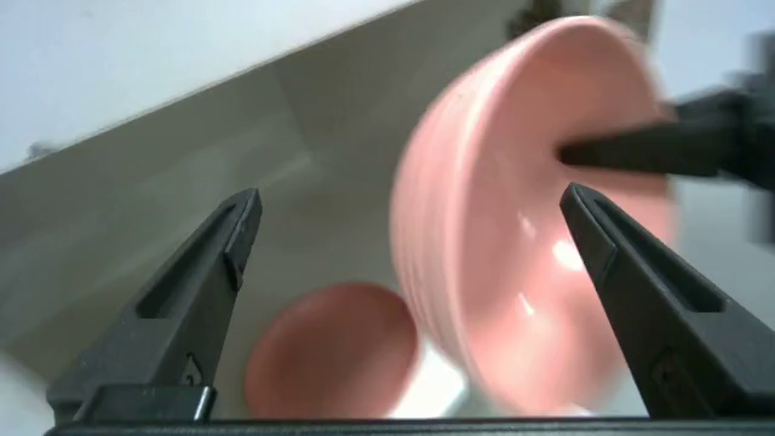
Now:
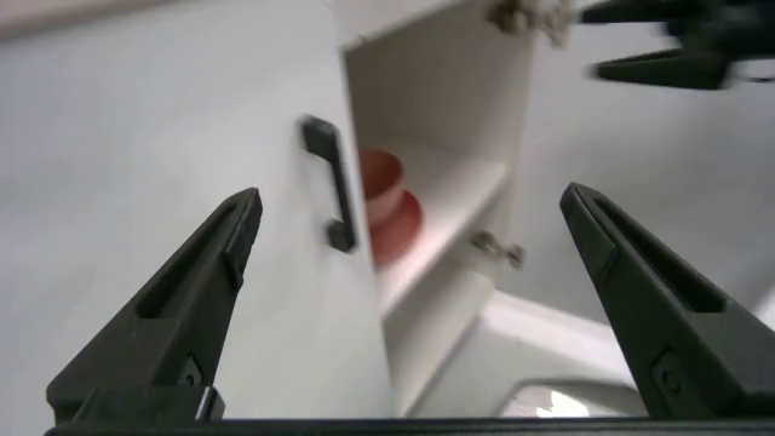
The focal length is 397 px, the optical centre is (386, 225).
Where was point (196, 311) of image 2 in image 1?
on the gripper
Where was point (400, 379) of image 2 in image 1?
out of view
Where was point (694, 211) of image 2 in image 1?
out of view
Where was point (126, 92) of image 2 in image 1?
out of view
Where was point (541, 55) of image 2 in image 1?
hidden
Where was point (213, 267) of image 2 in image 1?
on the gripper
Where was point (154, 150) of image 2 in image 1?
out of view
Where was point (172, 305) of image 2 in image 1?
on the gripper
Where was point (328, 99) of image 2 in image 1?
out of view
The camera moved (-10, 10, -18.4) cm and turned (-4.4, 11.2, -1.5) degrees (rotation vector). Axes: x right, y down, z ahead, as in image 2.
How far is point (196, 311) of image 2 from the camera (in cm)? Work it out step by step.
In image 1: it moves with the camera, so can't triangulate
Depth: about 8.2 cm
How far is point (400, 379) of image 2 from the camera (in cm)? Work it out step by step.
In image 1: out of view, so can't triangulate
Depth: about 66.3 cm
